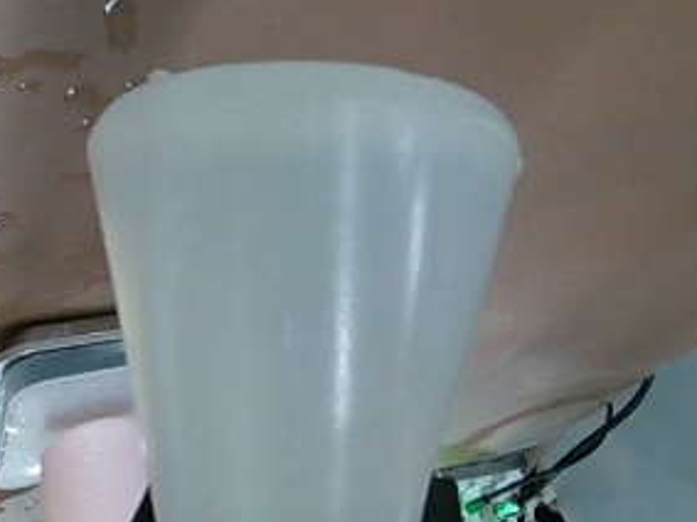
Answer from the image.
### Say which is more distant from the camera: the spot at (338, 281) or the spot at (109, 486).
The spot at (109, 486)

### I need to know which is nearer the camera, the spot at (296, 176) or the spot at (523, 240).
The spot at (296, 176)

### What's nearer the camera in this picture, the spot at (400, 217) or the spot at (67, 491)?
The spot at (400, 217)

### What distance separates the spot at (471, 215) from the camera? [m]
Around 0.155 m

### How far from the spot at (296, 176) is the spot at (109, 486)? [m]
Around 0.374 m

